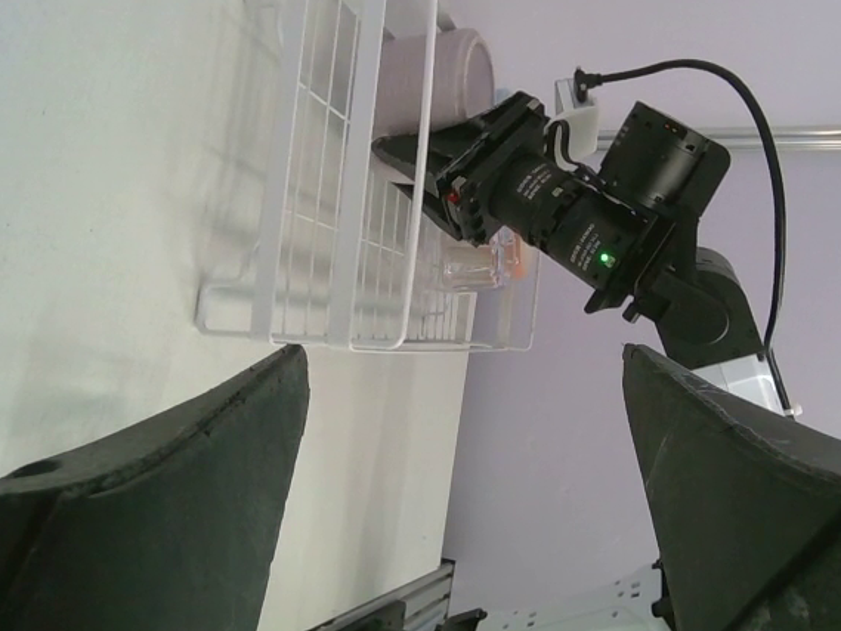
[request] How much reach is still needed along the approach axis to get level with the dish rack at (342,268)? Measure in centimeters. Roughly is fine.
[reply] 14 centimeters
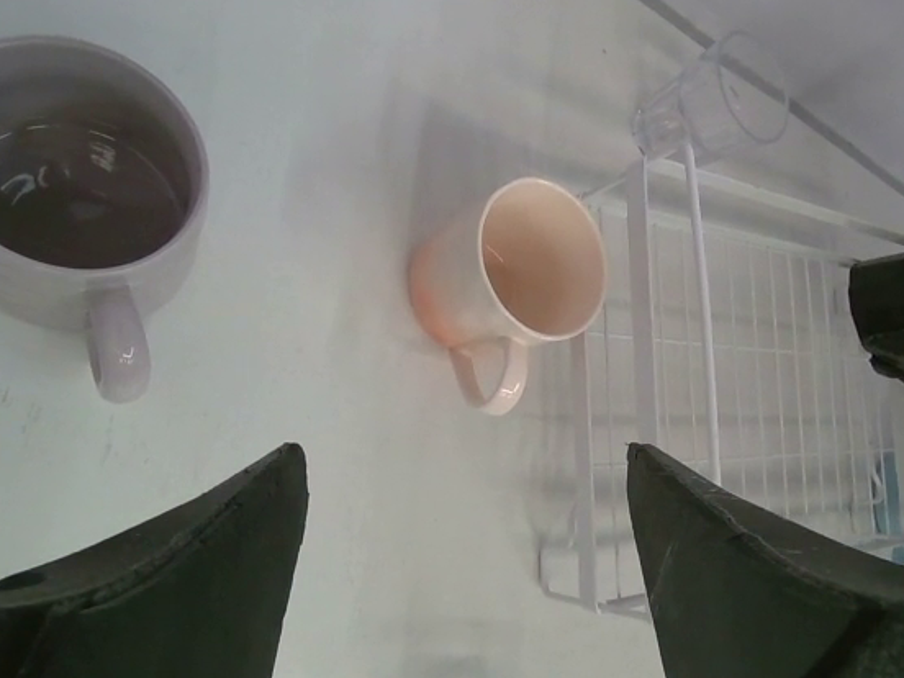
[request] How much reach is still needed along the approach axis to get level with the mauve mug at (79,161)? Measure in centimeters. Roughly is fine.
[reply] 19 centimeters
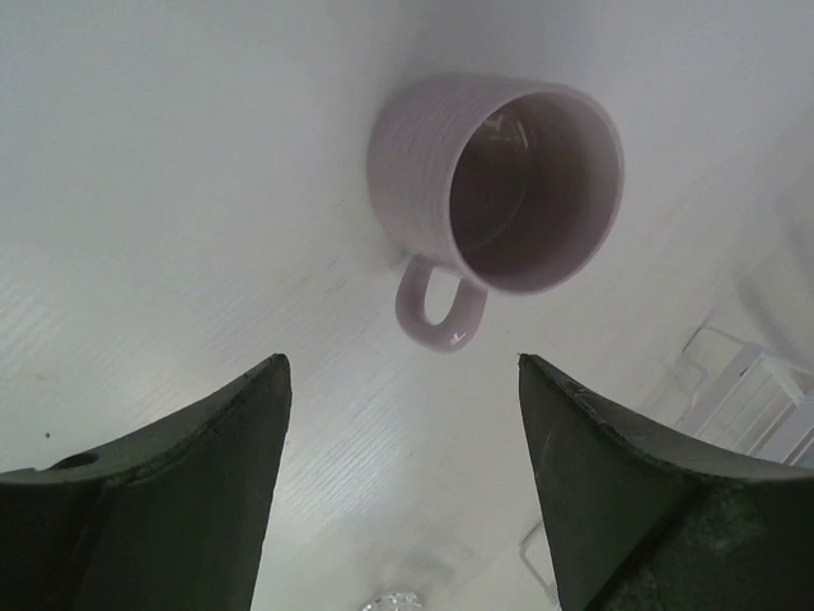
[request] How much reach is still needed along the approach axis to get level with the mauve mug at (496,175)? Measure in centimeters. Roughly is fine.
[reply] 16 centimeters
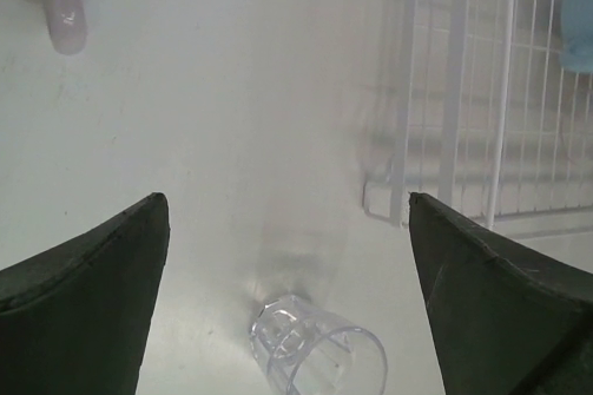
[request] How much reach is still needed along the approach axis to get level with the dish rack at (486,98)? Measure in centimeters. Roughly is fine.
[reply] 27 centimeters
